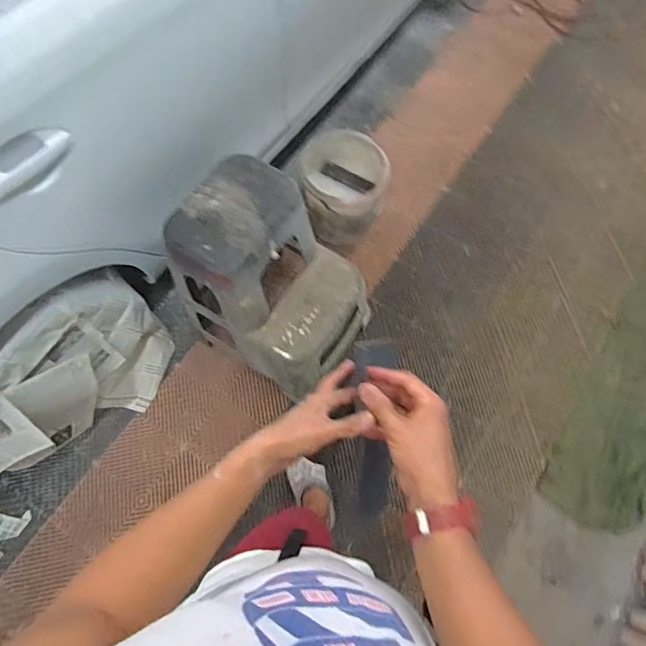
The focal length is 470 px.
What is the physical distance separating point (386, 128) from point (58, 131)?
151.3 cm

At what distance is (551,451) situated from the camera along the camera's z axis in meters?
1.531

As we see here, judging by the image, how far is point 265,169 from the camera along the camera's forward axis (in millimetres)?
1187

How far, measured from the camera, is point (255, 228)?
1142mm

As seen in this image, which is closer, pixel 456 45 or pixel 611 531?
pixel 611 531

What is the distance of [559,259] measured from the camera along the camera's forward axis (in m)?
1.837

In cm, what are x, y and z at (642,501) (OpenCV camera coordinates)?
(101.5, 56.7, 146.0)

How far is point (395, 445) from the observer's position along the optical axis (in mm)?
497

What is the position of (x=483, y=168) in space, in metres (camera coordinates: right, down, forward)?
(0.675, -0.645, 1.969)

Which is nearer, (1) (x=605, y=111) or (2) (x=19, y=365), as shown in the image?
(2) (x=19, y=365)

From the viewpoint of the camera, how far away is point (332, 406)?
584 millimetres

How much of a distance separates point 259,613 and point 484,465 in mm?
1341

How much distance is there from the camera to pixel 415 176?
77.18 inches

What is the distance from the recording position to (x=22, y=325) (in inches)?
42.62

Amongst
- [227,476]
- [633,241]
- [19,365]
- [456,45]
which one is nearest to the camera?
[227,476]

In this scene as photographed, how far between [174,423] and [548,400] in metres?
1.274

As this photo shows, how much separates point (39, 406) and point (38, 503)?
0.428 metres

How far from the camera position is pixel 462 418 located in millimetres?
1606

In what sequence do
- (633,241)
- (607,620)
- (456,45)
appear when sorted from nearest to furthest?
1. (607,620)
2. (633,241)
3. (456,45)

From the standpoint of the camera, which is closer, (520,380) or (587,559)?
(587,559)

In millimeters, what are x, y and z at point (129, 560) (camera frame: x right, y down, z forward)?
(-179, 220, 436)

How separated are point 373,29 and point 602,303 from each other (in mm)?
1368

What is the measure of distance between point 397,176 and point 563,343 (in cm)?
92.4
